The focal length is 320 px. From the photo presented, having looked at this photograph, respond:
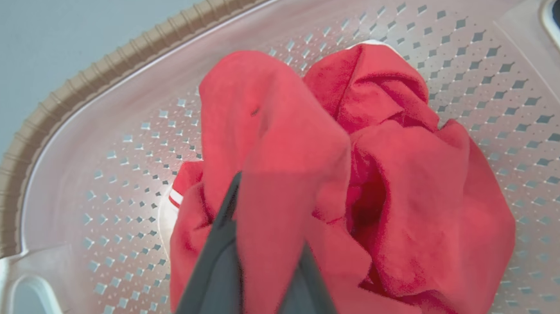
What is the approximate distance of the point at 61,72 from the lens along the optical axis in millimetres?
292

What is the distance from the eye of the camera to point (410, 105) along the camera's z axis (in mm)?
194

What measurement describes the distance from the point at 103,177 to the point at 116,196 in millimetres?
17

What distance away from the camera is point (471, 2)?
7.23 inches

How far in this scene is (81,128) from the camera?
0.436 ft

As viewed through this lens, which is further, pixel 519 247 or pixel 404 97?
pixel 519 247

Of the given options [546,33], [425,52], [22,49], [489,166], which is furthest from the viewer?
[22,49]

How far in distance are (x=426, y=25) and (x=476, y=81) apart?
0.053m

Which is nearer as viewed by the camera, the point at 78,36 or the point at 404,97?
the point at 404,97

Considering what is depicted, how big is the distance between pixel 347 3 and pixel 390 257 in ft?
0.452

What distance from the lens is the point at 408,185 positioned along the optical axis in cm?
17.0

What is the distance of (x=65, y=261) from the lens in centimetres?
13.3

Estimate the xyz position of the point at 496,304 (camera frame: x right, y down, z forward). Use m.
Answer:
(0.145, 0.099, 0.217)

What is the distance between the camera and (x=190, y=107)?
168 millimetres

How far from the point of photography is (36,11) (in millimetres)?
303

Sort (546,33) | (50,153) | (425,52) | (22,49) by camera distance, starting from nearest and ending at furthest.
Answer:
(50,153) → (546,33) → (425,52) → (22,49)

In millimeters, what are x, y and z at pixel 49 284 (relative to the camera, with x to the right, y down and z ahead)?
(-99, 55, 122)

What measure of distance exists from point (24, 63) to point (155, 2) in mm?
148

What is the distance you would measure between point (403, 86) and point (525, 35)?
2.65 inches

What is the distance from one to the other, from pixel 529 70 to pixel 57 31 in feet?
1.301

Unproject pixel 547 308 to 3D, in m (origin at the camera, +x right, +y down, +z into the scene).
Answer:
(0.160, 0.091, 0.193)

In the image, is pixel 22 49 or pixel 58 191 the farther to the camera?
pixel 22 49

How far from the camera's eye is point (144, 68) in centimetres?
13.5
